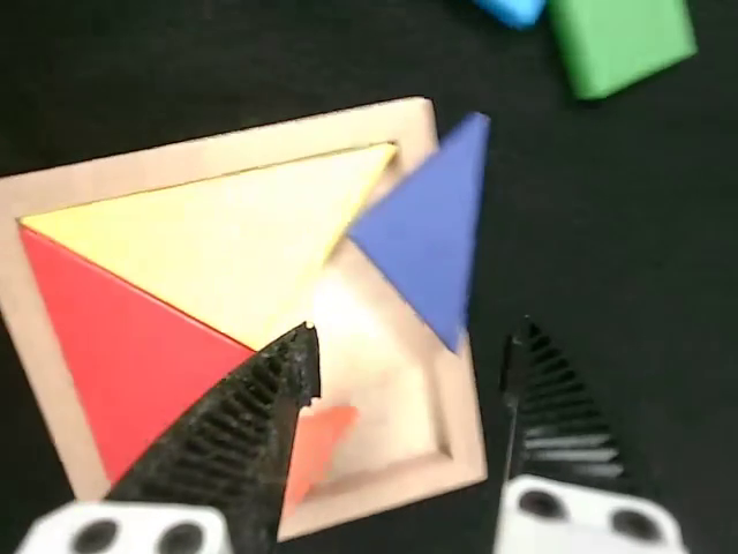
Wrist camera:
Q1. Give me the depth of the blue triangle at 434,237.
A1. 16.3 centimeters.

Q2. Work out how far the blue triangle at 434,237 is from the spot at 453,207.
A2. 1.1 centimeters.

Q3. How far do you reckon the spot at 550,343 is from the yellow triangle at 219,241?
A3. 9.6 centimeters.

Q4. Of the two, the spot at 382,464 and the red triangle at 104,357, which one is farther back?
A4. The spot at 382,464.

